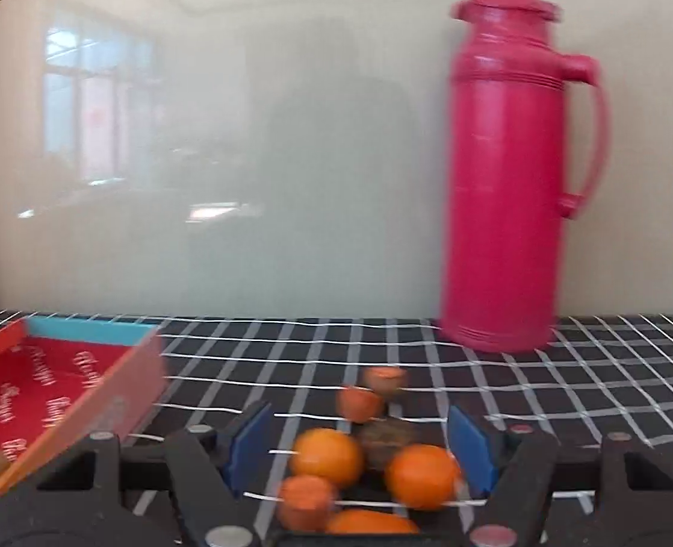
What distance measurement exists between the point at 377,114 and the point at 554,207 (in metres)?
0.23

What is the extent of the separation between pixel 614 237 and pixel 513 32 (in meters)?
0.30

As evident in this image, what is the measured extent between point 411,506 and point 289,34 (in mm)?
505

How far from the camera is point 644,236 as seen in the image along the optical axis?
19.61 inches

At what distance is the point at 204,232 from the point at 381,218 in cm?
22.2

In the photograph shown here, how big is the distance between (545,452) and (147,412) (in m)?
0.32

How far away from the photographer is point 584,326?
1.564 ft

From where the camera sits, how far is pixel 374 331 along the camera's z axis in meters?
0.49

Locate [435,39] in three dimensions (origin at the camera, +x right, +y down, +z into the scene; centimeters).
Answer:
(11.3, -28.0, 47.2)

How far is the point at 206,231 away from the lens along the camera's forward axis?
55.3cm

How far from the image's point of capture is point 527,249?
40.7 cm

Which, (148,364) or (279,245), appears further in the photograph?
(279,245)

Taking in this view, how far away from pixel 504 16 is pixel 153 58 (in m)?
0.42

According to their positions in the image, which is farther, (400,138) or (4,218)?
(4,218)

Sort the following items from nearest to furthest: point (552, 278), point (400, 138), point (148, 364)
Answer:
point (148, 364), point (552, 278), point (400, 138)

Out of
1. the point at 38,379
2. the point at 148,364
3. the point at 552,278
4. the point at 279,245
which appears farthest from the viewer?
the point at 279,245

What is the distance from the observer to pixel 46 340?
36.9cm

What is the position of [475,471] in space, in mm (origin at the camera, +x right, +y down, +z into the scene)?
(32, 46, 93)

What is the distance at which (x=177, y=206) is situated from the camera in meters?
0.55

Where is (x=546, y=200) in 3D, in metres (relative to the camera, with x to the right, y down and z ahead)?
(0.201, -0.073, 0.395)

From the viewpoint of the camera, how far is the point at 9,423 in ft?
0.93

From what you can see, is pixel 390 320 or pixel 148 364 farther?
pixel 390 320

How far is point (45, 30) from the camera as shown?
49.9 centimetres
